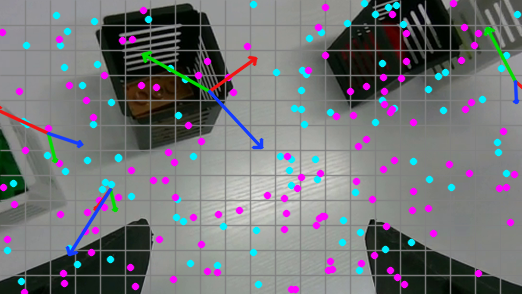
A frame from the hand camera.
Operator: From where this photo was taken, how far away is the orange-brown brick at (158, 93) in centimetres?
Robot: 37.3 cm
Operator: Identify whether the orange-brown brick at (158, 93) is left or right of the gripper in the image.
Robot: left
